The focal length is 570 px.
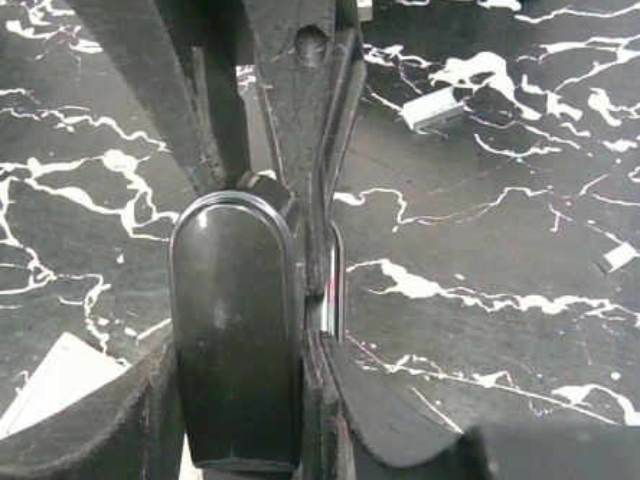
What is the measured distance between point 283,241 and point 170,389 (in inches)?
1.52

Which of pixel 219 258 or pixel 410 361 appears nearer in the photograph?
pixel 219 258

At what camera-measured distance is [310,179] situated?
15.1 centimetres

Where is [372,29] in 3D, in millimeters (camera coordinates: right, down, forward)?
(29, -117, 327)

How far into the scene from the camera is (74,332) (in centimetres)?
25.6

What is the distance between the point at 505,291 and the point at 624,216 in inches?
2.65

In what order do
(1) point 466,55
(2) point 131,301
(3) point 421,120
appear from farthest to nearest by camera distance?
(1) point 466,55 > (3) point 421,120 > (2) point 131,301

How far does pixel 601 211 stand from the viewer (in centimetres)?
27.1

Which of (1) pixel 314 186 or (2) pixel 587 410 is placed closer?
(1) pixel 314 186

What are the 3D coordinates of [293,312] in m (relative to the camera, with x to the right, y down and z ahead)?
(-0.006, 0.016, 0.123)

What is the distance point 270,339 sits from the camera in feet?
0.403

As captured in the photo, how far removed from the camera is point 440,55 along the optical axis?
316 mm

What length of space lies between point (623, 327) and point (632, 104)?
0.118m

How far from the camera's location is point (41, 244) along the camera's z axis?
0.911 ft

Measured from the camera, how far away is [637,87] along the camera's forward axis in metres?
0.300

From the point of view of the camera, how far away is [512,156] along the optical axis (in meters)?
0.286

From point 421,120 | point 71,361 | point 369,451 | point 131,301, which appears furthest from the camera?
point 421,120

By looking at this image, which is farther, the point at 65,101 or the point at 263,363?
the point at 65,101

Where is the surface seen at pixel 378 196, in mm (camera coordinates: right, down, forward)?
(28, -21, 280)

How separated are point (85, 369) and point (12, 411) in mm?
35

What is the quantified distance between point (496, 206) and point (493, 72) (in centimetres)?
8.0

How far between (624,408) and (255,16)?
0.681 ft

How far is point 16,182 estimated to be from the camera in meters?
0.295
